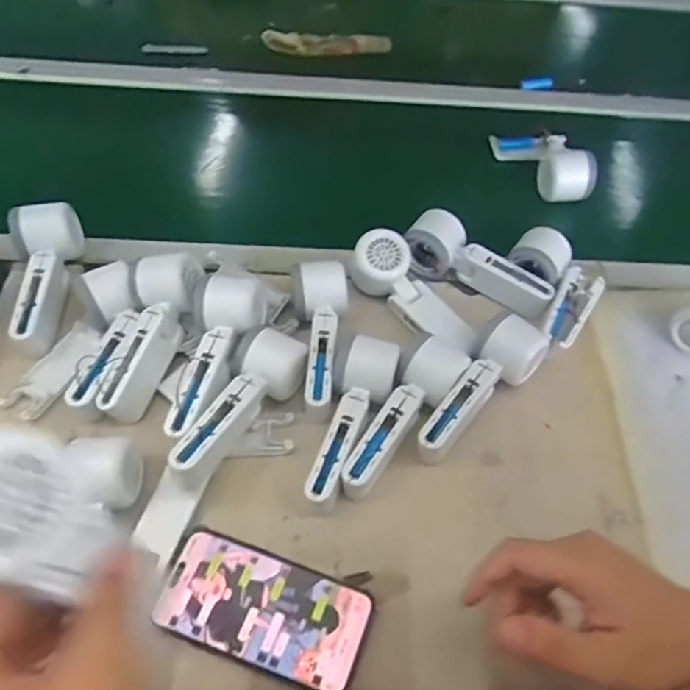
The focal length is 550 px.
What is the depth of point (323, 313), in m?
0.51
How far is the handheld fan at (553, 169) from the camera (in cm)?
71.2
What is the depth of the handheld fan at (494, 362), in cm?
51.3
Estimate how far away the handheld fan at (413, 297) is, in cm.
56.4
